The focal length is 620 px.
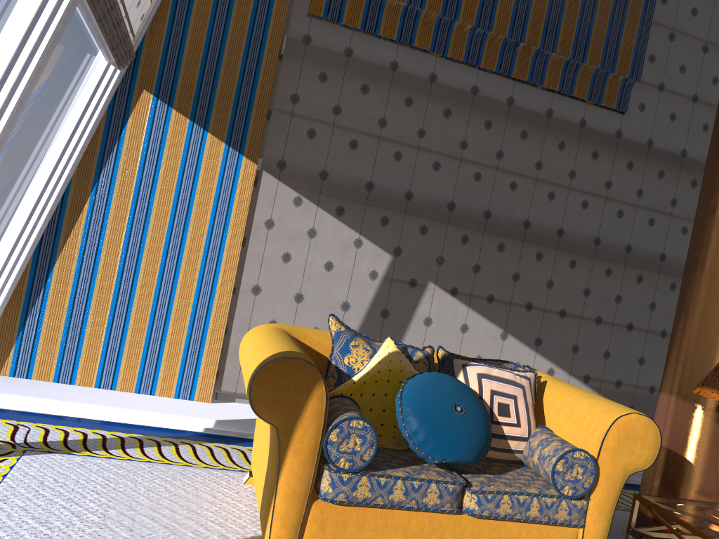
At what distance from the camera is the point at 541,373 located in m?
3.51

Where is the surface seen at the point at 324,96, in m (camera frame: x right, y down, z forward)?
(-0.35, -1.28, 4.45)

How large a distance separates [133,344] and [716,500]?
3.62 meters

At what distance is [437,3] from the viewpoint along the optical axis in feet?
14.7

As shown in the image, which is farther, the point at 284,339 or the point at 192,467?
the point at 192,467

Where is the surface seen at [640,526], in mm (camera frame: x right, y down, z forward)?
(1512, 1411, 3515)

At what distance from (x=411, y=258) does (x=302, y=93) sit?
1429 mm

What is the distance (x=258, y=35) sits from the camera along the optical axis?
4273 millimetres

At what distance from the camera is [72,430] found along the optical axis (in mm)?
3468

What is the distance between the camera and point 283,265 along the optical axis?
444 centimetres

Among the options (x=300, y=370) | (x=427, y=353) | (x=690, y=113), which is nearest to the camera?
(x=300, y=370)

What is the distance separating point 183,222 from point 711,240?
3253 mm

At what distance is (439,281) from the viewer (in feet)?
15.6

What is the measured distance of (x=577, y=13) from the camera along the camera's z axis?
188 inches

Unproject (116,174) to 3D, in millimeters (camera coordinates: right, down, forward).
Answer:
(-1683, -667, 4082)

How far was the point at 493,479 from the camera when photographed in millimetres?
2713

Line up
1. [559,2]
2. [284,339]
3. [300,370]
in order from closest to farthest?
[300,370], [284,339], [559,2]

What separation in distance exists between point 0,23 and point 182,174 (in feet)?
75.1

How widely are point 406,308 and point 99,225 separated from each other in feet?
7.26

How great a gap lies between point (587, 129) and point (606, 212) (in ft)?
2.27

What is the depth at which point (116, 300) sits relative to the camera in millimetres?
4125

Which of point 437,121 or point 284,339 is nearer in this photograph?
point 284,339

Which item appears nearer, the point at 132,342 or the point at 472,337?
the point at 132,342
